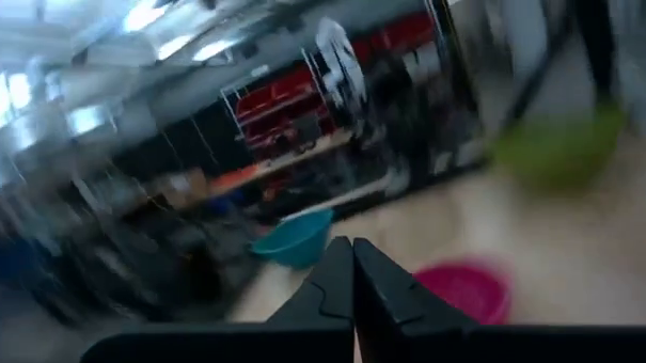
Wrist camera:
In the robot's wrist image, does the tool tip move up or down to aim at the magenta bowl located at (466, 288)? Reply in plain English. The answer is down.
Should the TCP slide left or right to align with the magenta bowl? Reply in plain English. Pretty sure it's right.
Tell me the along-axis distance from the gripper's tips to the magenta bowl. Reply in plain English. 0.203 meters from the fingertips.
